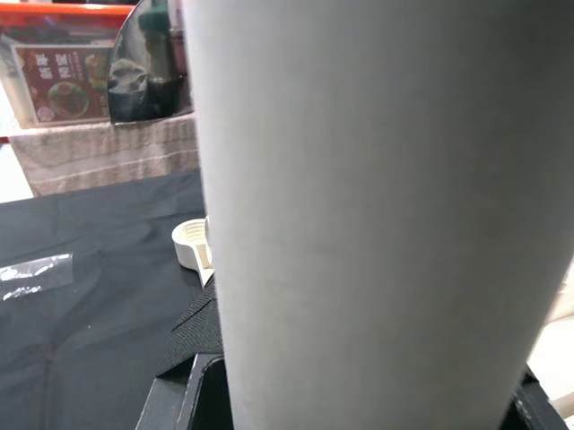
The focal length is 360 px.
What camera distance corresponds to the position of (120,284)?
37.3 centimetres

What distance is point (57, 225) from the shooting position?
0.480 metres

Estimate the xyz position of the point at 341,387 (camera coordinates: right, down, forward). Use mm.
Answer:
(9, 28, 57)

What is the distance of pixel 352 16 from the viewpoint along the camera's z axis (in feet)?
0.127

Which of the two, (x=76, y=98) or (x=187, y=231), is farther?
(x=76, y=98)

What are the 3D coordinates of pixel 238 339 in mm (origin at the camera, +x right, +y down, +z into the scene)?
(-8, 22, 62)

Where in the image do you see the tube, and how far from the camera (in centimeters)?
(377,225), 4.5 centimeters

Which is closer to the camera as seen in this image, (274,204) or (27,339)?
(274,204)

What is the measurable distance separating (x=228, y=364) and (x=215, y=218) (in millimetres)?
29

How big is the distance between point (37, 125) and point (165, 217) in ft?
2.085

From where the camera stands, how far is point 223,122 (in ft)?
0.158

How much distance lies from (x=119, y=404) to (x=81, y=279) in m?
0.161

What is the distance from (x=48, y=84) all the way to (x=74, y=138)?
0.434ft

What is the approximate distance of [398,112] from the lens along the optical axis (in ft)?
0.134

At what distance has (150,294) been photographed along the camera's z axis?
362 mm

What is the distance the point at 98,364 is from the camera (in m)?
0.294

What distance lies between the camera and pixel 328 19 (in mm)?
39

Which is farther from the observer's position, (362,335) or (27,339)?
(27,339)
